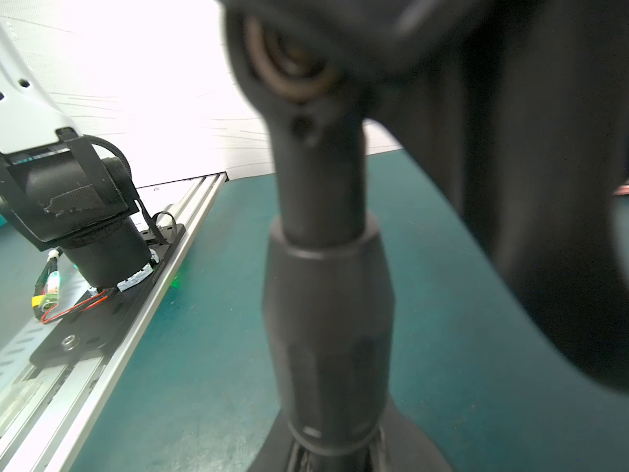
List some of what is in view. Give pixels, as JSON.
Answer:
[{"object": "rod", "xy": [321, 195]}]

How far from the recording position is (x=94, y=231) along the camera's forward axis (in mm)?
263

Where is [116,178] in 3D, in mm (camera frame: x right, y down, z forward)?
(-176, -48, 247)

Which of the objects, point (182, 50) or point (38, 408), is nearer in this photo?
point (38, 408)

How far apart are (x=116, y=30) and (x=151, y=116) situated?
12.8 centimetres

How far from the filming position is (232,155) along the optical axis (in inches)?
22.51

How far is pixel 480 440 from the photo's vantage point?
0.152 metres

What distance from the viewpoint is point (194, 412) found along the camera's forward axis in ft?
0.649

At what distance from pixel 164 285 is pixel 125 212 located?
0.091 meters

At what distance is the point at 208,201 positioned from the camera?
0.494m

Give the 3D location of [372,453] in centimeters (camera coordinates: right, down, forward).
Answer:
(1.4, 5.0, 6.5)

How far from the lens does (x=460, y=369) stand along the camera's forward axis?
187 millimetres

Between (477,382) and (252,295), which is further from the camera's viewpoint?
(252,295)

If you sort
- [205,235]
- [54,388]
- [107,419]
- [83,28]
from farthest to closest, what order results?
[83,28] → [205,235] → [54,388] → [107,419]

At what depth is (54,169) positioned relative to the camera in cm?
22.1

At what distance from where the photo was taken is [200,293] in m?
0.301

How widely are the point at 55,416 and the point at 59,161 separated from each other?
7.17 inches

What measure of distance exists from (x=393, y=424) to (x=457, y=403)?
0.138 metres
